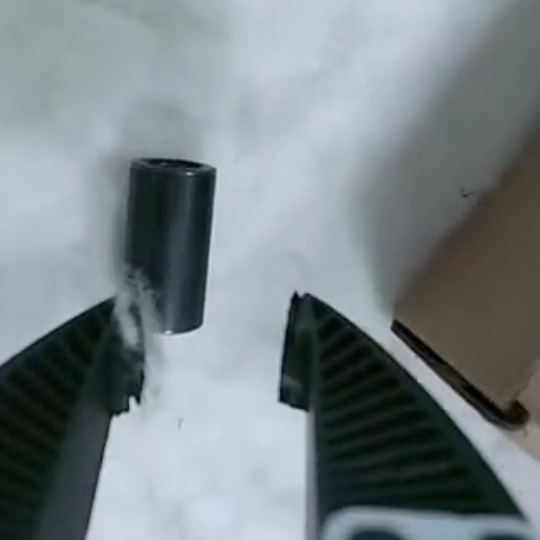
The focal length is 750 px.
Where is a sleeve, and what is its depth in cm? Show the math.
Position in the image: (170, 242)
Endpoints: (124, 242), (208, 250)
Span in the image = √((208 − 124)² + (250 − 242)²) = 84 px
Real span ≈ 1.7 cm
Depth = focal length × real span ÷ span in the image = 750 × 1.7 ÷ 84 = 15.2 cm
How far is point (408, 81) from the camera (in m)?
0.169
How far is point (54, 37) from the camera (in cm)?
16.0
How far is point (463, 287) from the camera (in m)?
0.155
